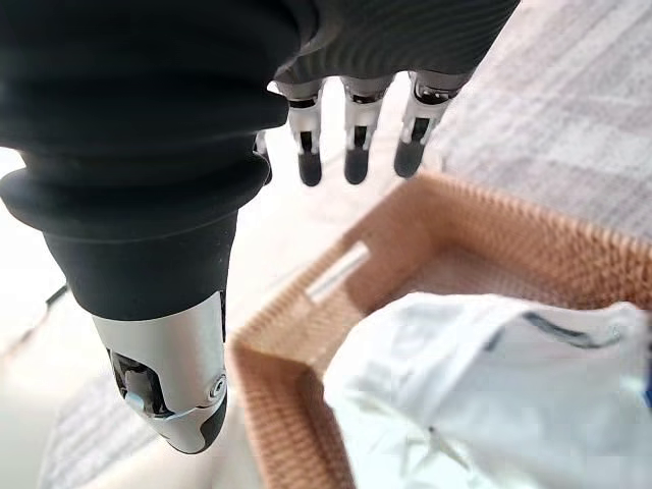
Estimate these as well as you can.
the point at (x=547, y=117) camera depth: 61.7 centimeters.
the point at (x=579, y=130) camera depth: 55.9 centimeters.
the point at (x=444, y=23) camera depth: 8.0 centimeters.
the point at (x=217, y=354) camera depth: 8.1 centimeters.
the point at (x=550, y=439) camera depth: 12.8 centimeters.
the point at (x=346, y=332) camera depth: 37.8 centimeters.
